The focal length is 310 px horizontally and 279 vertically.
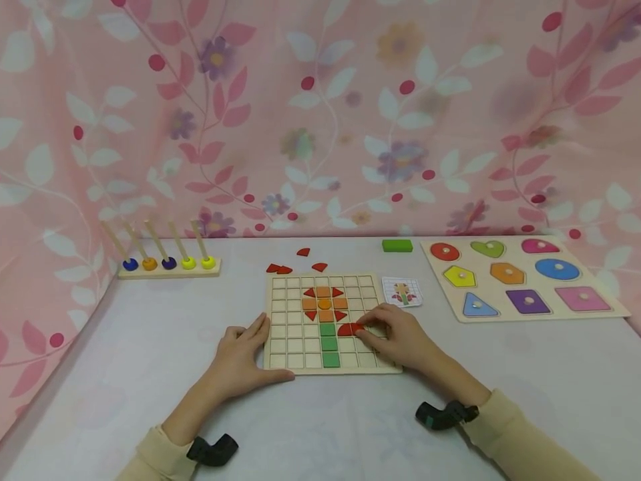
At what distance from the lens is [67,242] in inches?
17.55

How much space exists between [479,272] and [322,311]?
33.2 cm

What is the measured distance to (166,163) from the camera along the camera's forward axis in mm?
610

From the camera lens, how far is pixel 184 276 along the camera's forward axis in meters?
0.637

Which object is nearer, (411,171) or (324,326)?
(324,326)

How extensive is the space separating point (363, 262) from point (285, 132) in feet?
1.094

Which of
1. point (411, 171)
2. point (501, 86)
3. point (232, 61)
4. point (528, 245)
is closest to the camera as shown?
point (232, 61)

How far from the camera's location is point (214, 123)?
1.746 ft

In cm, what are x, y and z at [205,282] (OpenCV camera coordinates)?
(-24.0, 9.7, 62.9)

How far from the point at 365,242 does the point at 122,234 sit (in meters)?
0.528

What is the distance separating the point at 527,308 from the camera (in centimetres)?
60.8

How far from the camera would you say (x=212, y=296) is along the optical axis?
0.597m

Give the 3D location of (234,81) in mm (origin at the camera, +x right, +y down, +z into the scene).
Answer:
(-138, -281, 487)

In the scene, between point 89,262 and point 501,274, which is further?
point 501,274

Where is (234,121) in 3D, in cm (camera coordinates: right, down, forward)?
(-14.8, -22.6, 52.3)

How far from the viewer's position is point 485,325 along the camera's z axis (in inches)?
23.16

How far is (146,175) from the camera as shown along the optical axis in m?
0.592

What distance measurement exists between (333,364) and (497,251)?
0.453 metres

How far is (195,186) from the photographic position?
1.992 feet

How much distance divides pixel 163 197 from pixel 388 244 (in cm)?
50.4

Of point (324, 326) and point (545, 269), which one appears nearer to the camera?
point (324, 326)

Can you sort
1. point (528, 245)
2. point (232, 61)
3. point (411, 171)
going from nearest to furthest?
point (232, 61) → point (411, 171) → point (528, 245)

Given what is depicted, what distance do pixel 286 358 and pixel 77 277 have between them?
0.377 meters
